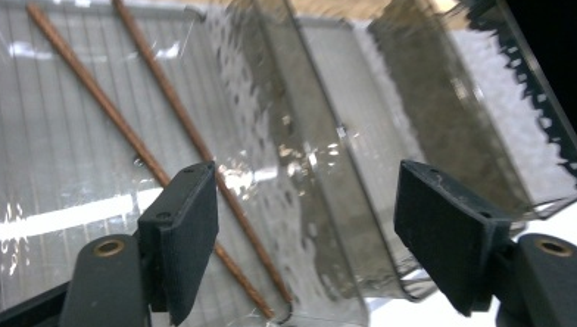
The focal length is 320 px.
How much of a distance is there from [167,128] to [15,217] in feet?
0.318

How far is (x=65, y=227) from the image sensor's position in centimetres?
17.2

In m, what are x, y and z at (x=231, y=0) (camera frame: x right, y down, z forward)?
(-0.040, -0.116, 0.223)

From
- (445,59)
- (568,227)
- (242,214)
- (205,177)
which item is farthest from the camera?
(568,227)

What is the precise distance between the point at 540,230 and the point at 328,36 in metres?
0.355

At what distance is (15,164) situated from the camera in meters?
0.171

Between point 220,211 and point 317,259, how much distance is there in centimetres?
7.4

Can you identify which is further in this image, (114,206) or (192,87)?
(192,87)

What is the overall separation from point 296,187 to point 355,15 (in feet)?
0.825

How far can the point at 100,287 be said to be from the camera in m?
0.054

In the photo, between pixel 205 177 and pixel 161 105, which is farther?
pixel 161 105

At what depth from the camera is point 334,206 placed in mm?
208

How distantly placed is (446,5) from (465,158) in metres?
0.223

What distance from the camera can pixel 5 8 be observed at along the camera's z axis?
0.644 ft

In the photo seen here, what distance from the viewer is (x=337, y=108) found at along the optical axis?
30.6 centimetres

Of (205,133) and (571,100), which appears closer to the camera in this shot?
(205,133)

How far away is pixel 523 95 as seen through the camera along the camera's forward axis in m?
0.387

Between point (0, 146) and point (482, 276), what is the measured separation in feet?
0.748

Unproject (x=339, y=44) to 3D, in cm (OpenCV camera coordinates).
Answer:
(5.4, -12.7, 34.1)

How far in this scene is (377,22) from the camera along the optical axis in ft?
1.180

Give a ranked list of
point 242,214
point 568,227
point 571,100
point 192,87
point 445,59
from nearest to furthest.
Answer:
point 242,214 < point 192,87 < point 445,59 < point 568,227 < point 571,100

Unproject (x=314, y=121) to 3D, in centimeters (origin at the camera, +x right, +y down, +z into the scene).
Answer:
(1.7, -2.8, 20.9)

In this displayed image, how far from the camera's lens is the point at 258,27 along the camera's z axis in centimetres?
20.0
